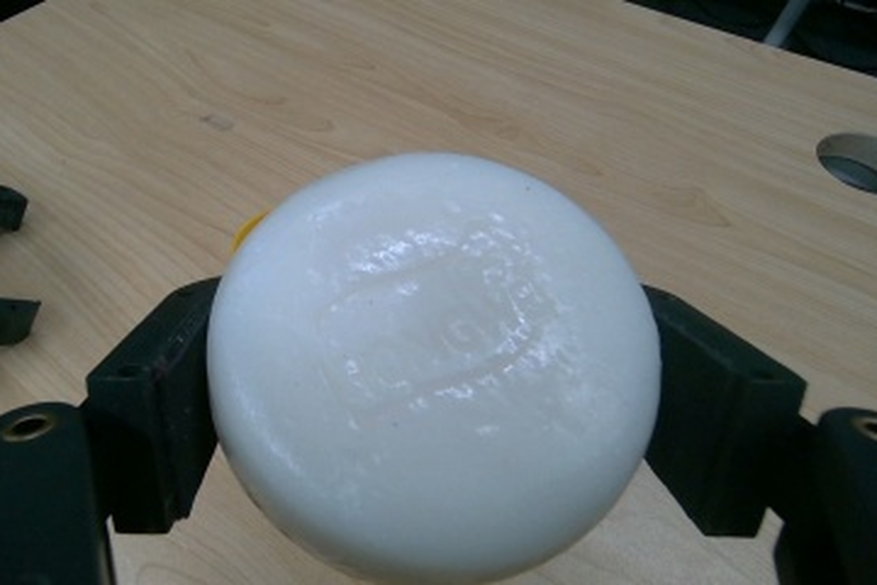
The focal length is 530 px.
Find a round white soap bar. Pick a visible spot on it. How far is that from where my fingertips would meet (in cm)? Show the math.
Where the fingertips would meet: at (413, 323), depth ≈ 11.2 cm
Round white soap bar: at (434, 344), depth ≈ 7.0 cm
Ahead = object depth − fingertip depth = 7.0 − 11.2 = -4.2 cm
Right of the fingertips ≈ -0.1 cm
Down from the fingertips ≈ 0.0 cm
Total distance = √(ahead² + right² + down²) = √((-4.2)² + (-0.1)² + 0.0²) = 4.2 cm
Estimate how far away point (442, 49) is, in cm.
36.1
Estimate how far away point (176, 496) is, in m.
0.072
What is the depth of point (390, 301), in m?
0.073
